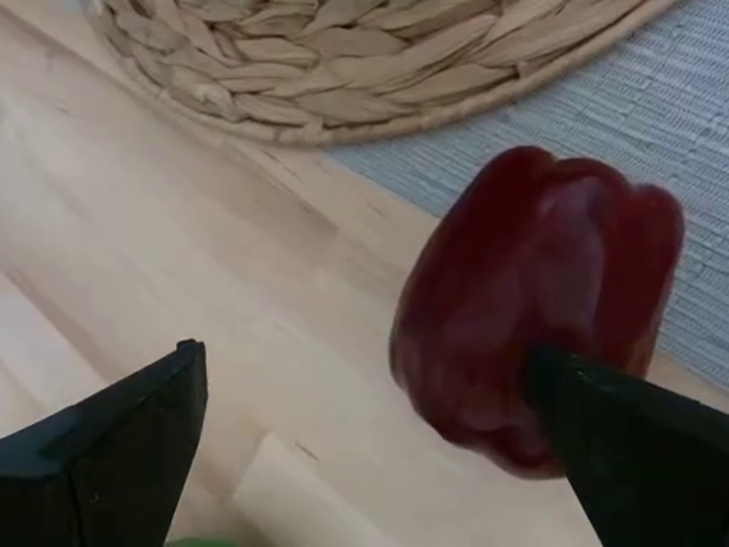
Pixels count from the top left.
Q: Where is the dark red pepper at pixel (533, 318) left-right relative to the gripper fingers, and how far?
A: 3.7 centimeters right, approximately.
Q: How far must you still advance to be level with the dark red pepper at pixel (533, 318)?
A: 0.8 centimeters or so.
